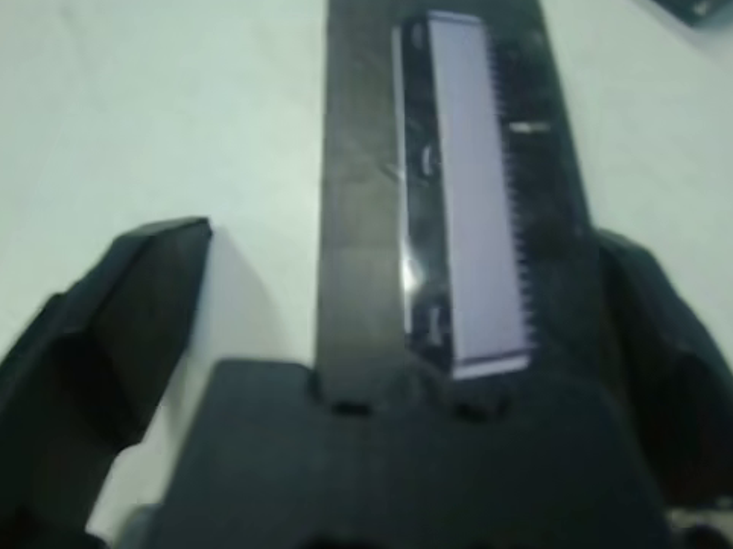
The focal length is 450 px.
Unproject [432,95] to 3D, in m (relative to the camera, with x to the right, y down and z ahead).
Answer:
(0.016, -0.043, 0.109)

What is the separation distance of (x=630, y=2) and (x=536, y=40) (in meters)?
0.057

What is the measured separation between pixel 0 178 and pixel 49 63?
0.041 metres

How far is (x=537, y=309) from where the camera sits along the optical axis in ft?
0.284

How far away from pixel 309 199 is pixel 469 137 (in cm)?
4.7

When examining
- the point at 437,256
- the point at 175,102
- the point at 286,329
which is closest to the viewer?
the point at 437,256

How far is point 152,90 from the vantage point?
13.9cm

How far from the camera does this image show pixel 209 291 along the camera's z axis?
119mm

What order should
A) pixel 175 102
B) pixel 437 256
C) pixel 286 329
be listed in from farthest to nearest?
pixel 175 102
pixel 286 329
pixel 437 256

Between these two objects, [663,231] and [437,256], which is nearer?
[437,256]

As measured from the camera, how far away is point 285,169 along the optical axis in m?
0.130

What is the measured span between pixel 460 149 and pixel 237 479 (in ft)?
0.275

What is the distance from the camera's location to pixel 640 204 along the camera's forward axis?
0.392 ft

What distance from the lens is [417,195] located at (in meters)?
0.096

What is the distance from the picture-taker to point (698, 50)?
136mm

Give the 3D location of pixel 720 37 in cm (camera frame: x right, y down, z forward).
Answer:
(11.1, -7.5, 13.8)

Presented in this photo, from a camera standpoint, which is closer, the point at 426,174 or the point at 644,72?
the point at 426,174

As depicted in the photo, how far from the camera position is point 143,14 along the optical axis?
148 mm

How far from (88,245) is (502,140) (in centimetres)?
11.1

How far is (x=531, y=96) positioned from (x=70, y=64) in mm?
138

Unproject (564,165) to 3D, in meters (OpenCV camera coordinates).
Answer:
(0.046, -0.025, 0.103)

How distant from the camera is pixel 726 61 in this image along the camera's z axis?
13.5 centimetres

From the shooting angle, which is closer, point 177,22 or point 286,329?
point 286,329
